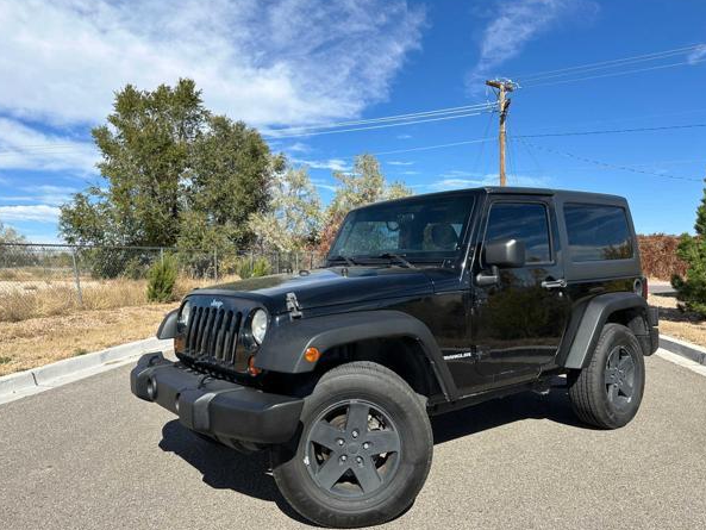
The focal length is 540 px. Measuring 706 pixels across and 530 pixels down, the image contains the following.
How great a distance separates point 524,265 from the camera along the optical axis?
3805 mm

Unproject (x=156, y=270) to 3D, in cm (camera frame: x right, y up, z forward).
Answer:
(-543, -16, 1485)

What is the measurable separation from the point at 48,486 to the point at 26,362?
4045mm

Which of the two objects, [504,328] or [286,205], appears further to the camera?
[286,205]

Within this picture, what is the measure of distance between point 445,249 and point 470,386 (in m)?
0.93

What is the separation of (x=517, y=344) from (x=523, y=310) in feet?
0.80

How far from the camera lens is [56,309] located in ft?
38.5

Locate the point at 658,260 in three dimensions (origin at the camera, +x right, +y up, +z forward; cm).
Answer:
(1681, 26, 2973)

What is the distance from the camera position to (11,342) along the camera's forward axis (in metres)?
8.49

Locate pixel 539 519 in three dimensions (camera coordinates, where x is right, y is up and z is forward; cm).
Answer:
(103, -141, 297)

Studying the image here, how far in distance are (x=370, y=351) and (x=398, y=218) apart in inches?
52.3

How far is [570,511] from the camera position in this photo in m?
3.07

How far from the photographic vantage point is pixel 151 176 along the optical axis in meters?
29.7

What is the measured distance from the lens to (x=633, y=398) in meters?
4.67

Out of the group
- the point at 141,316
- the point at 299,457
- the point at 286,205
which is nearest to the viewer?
the point at 299,457

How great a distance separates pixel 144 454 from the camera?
4.01 meters

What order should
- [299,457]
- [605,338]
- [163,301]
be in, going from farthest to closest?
[163,301] > [605,338] > [299,457]

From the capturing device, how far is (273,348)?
273 centimetres

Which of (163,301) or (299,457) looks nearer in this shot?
(299,457)

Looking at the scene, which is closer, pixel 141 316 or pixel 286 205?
pixel 141 316

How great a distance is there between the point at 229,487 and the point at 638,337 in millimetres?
3850

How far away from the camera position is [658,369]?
22.4ft

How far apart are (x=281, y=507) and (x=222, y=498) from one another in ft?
1.30
